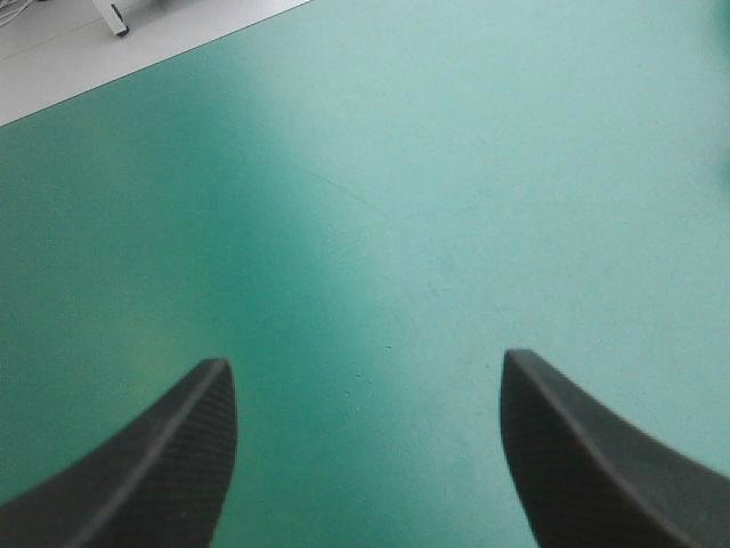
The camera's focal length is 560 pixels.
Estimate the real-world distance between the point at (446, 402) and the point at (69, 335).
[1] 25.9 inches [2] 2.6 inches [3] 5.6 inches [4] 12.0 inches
4
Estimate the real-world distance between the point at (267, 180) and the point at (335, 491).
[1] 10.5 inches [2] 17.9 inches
1
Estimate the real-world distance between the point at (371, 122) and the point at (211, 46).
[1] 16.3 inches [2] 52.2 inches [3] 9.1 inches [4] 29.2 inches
3
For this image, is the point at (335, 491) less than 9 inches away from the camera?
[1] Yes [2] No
2
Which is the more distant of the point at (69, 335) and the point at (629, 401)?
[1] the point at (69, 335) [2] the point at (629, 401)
1
